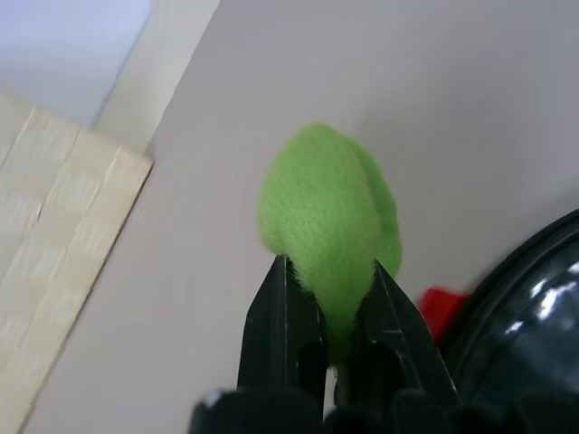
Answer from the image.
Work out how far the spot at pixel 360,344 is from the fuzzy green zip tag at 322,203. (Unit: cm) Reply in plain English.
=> Close to 2.7 cm.
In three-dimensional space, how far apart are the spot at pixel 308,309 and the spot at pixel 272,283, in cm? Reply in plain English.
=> The distance is about 1.0 cm.
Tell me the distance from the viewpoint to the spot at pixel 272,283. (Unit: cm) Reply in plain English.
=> It's 7.2 cm away.
